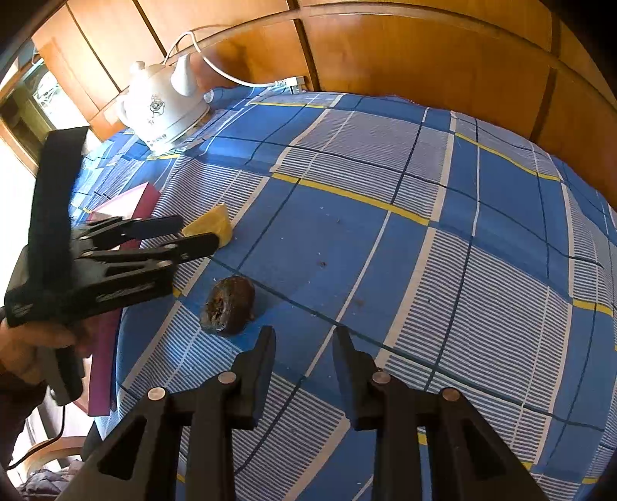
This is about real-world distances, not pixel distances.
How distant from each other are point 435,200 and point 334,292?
126 mm

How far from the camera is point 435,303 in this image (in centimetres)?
15.2

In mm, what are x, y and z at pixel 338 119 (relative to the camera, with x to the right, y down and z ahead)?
(46, -198, 265)

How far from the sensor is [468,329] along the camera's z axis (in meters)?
0.137

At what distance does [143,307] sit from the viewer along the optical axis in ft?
0.624

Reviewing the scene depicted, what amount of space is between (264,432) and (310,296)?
10.8 cm

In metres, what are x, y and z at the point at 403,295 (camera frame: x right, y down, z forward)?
(0.072, 0.019, 0.160)

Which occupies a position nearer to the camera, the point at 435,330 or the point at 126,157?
the point at 435,330

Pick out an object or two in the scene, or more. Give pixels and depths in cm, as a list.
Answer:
- dark brown fruit (228,305): 15.2 cm

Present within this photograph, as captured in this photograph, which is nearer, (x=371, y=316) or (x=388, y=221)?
(x=371, y=316)

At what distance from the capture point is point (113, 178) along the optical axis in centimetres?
37.9

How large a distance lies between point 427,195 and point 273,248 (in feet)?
0.483

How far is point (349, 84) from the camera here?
304 mm

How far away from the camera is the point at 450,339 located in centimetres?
13.8

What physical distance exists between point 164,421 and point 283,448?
0.371ft

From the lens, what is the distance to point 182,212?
23.9 cm

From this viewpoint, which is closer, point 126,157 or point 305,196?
point 305,196

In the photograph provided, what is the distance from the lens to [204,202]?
25.0 cm
